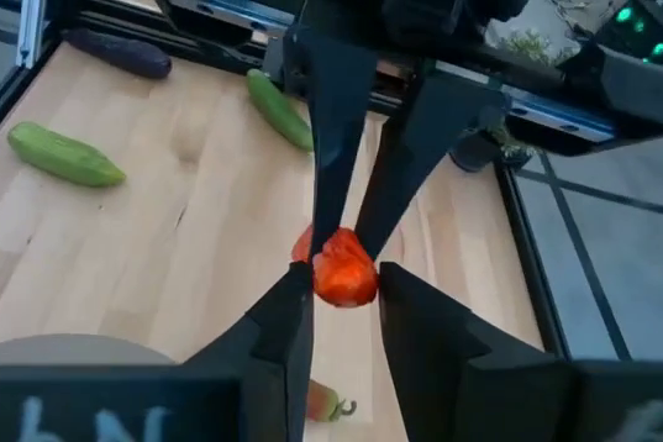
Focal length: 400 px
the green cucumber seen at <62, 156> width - 4 cm.
